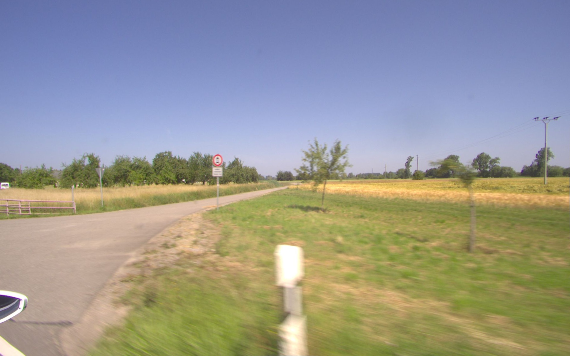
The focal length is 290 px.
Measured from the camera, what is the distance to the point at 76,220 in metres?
13.1

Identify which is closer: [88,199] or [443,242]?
[443,242]

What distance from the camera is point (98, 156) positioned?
200ft

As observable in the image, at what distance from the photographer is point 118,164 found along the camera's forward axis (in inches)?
2849

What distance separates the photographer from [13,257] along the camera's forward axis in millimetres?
6241

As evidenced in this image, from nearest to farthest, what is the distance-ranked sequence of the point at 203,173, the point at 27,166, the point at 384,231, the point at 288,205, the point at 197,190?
the point at 384,231 < the point at 288,205 < the point at 197,190 < the point at 27,166 < the point at 203,173

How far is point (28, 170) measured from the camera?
54681 mm

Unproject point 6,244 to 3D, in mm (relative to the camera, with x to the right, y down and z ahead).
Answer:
(-7386, 1566, 7724)

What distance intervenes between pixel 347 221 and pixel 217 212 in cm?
656

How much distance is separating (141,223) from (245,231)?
16.1 feet

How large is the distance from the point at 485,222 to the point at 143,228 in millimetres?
15349

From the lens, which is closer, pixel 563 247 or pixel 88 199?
pixel 563 247

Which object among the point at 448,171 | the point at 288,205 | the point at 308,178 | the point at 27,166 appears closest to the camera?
the point at 448,171

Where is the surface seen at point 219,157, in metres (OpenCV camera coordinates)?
(-3.30, -1.24, 14.50)

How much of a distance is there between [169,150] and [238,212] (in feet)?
220

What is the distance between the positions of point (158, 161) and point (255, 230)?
230 feet

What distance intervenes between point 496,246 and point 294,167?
35.2 feet

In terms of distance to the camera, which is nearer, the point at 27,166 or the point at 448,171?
the point at 448,171

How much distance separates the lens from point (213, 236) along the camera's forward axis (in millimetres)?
8825

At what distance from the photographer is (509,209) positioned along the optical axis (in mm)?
17509

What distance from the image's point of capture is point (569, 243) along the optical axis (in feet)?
34.4

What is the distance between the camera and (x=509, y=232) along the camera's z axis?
12694mm

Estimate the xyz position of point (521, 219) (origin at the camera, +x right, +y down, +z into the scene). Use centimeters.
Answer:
(1179, 174, 1457)
